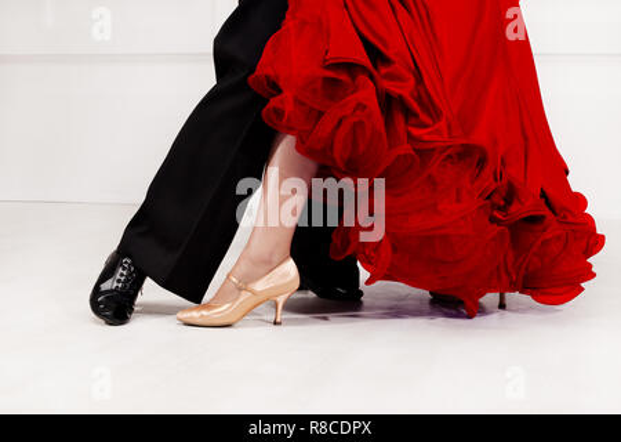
Based on the photo, the length of the beige high heel shoe at <247, 299> is estimated at 0.23 meters.
The span of the black patent leather shoe at <116, 290> from edge to edge is 0.08 meters.
The beige high heel shoe at <247, 299> has a depth from the camera of 2.36 meters.
